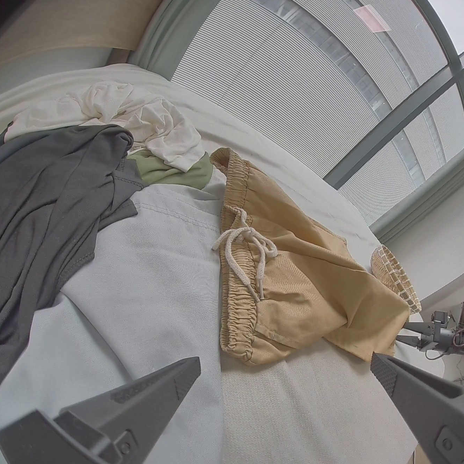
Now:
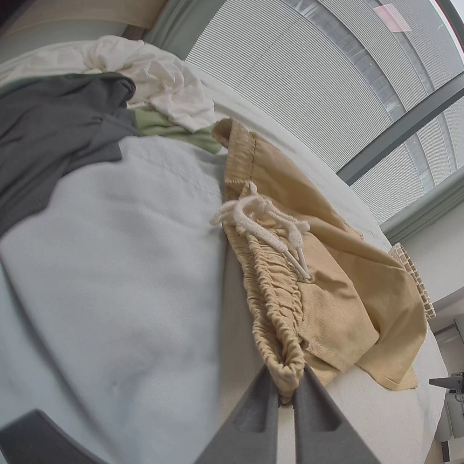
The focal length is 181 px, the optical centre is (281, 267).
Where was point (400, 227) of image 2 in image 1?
[392, 224]
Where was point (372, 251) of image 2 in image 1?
[338, 259]
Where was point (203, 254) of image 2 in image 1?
[203, 276]
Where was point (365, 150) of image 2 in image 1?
[353, 151]
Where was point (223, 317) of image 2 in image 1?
[220, 320]
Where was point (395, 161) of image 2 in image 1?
[383, 160]
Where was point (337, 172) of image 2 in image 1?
[325, 176]
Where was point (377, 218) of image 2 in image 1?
[368, 218]
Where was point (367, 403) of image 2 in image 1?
[345, 387]
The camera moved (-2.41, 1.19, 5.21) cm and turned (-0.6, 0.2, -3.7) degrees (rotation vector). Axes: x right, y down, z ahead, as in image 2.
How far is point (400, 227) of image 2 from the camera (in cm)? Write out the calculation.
In image 1: (392, 224)
Lens distortion: too large to triangulate
Depth ~ 161.5 cm
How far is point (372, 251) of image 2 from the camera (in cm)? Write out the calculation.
In image 1: (338, 259)
Lens distortion: too large to triangulate
Depth ~ 18.6 cm
